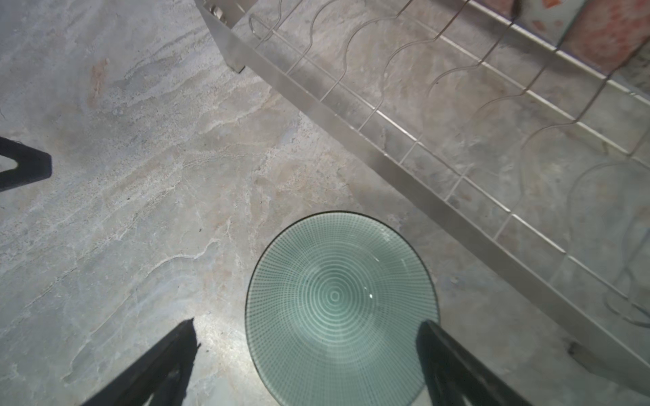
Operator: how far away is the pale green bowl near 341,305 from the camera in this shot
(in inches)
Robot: Its depth is about 5.7 inches.
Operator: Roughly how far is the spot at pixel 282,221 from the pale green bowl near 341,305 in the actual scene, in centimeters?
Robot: They're about 8.8 centimeters apart.
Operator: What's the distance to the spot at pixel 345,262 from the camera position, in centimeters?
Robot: Depth: 14.7 centimeters.
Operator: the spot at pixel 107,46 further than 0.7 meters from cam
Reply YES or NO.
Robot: NO
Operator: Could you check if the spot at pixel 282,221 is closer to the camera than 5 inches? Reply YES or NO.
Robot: NO
